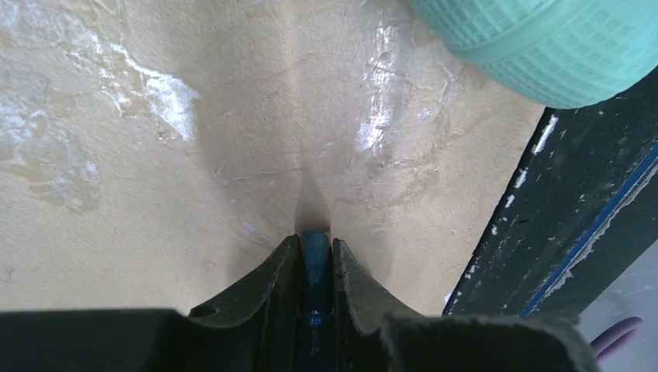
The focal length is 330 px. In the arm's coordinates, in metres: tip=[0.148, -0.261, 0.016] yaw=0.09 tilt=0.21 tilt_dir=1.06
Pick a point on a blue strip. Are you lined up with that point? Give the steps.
Blue strip: pixel (313, 251)
Going straight down, the gripper lands at: (316, 243)
Error right in the picture ≈ -0.002 m
Error up in the picture ≈ 0.000 m
Picture right, in the arm's axes = (cos(yaw), sin(yaw)) = (cos(0.09), sin(0.09)) = (0.996, 0.090)
Picture up, in the arm's axes = (-sin(yaw), cos(yaw)) = (-0.090, 0.996)
Move = error right × picture right + error up × picture up = -0.002 × (0.996, 0.090) + 0.000 × (-0.090, 0.996) = (-0.002, 0.000) m
Target = tip + move = (0.148, -0.261) + (-0.002, 0.000) = (0.146, -0.261) m
Length of the move = √((-0.002)² + 0.000²) = 0.002 m
Lined up (within 0.02 m)? 0.002 < 0.02, so yes
